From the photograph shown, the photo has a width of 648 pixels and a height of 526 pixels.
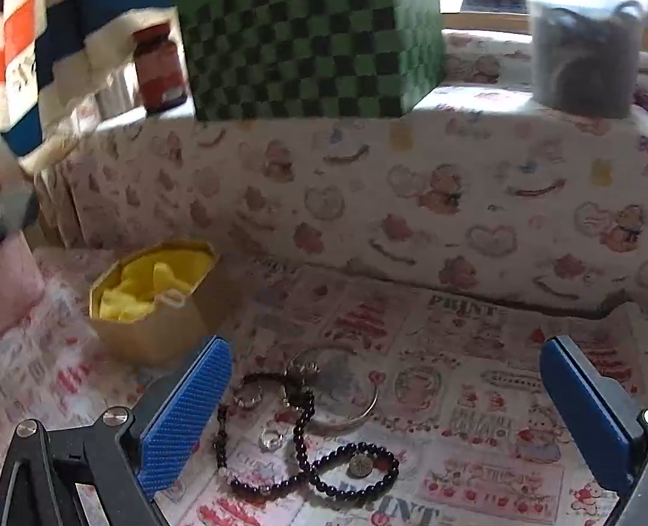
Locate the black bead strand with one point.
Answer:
(301, 452)

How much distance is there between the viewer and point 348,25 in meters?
0.179

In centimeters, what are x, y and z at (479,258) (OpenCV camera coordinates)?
(11.3, -0.2, 25.6)

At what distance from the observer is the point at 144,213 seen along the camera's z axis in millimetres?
441

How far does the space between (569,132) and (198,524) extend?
0.306m

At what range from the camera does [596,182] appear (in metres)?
0.182

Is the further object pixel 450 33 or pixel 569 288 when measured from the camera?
pixel 450 33

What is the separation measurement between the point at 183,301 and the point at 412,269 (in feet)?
0.579

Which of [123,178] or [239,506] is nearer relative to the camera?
[239,506]

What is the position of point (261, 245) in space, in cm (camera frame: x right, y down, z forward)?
(-6.2, -1.6, 36.4)

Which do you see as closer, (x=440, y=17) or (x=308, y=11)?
(x=308, y=11)

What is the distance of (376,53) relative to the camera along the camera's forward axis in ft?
0.602

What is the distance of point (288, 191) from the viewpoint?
1.004 feet

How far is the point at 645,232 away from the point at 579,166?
7.1 cm

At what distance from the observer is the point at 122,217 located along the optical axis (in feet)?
1.562

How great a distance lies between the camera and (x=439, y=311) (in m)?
0.271

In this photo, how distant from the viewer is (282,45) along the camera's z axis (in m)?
0.205

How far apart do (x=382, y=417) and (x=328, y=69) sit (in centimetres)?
20.8
